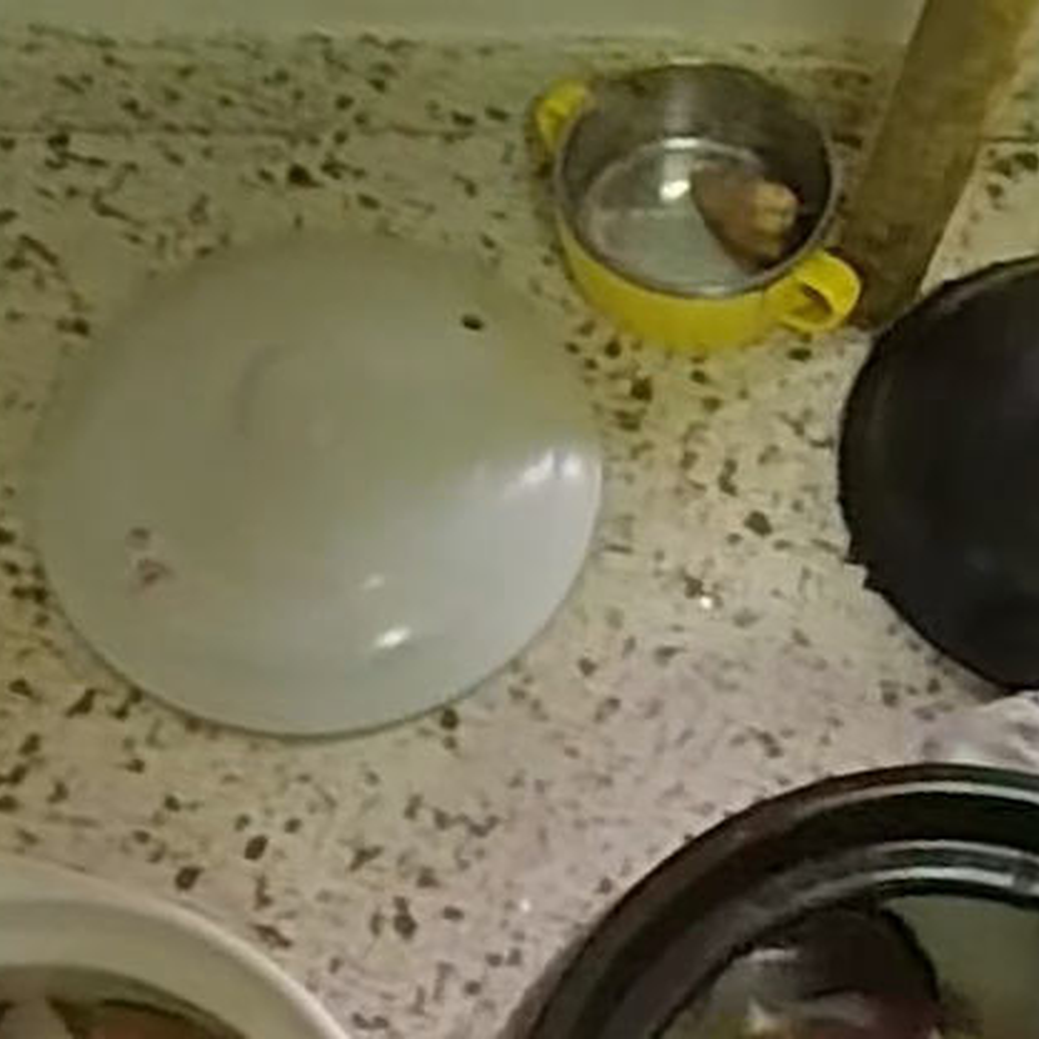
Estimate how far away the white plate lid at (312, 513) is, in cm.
58.7
